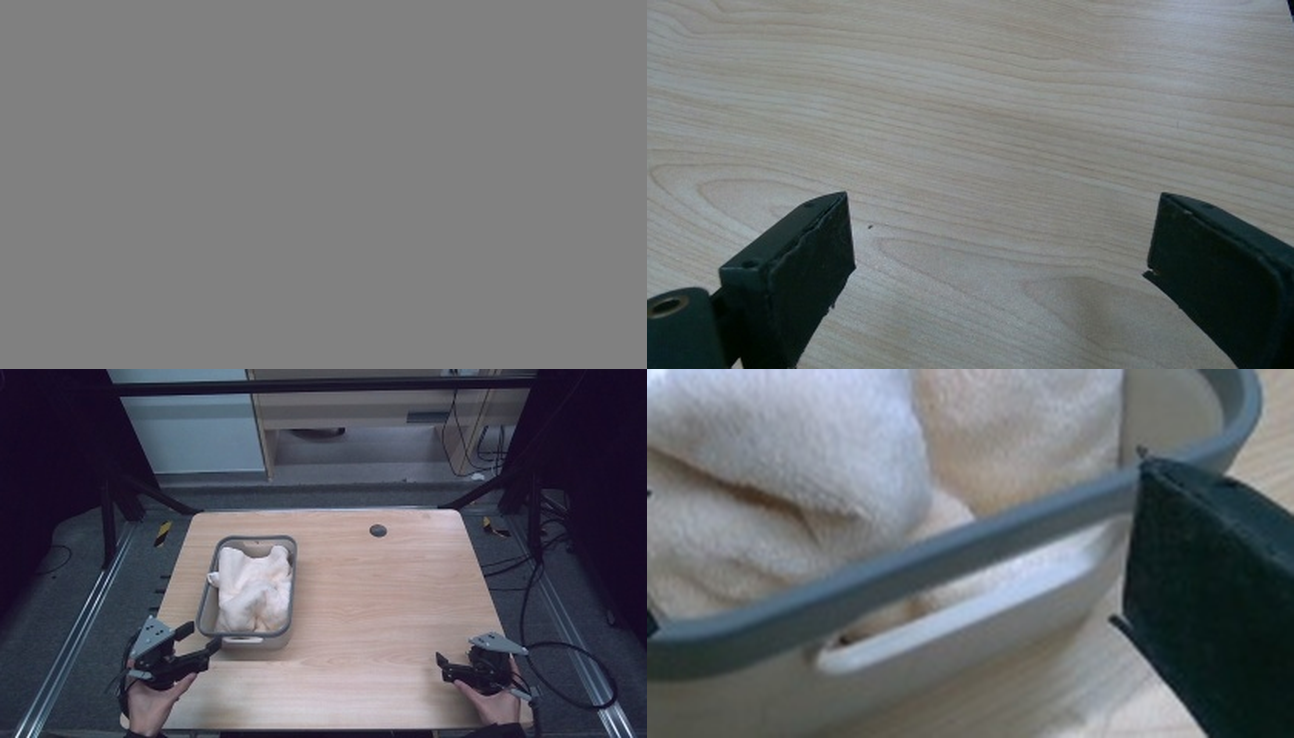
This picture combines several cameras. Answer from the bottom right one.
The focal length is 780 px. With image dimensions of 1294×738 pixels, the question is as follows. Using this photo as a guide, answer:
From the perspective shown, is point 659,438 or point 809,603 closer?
point 809,603

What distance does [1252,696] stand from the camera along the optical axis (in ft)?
0.287

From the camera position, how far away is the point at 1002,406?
0.752 feet

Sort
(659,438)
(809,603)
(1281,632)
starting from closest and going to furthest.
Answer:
(1281,632), (809,603), (659,438)

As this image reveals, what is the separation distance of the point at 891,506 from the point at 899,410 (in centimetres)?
2.3

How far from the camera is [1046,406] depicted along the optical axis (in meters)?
0.233

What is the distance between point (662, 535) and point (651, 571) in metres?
0.012

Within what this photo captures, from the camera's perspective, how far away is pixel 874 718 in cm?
22.8

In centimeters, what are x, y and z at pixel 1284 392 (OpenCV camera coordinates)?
(13.5, -7.2, 37.1)

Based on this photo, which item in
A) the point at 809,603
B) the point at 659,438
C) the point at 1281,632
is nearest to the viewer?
the point at 1281,632

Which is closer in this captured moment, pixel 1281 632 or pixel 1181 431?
pixel 1281 632

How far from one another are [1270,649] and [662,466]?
0.150m

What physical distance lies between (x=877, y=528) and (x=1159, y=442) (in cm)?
10.9

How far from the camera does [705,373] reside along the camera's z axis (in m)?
0.169

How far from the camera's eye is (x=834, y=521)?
0.172 m

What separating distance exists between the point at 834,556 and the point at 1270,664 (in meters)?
0.113

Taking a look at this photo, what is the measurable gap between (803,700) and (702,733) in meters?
0.024

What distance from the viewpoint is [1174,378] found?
0.770 feet

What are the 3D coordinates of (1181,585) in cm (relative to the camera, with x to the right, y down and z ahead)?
(2.3, 0.3, 9.8)

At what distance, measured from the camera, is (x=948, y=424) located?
0.758 ft

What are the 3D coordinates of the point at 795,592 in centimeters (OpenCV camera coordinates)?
(-3.3, 0.7, 14.3)

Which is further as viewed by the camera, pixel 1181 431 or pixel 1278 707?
pixel 1181 431

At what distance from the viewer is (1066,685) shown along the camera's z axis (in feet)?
0.824
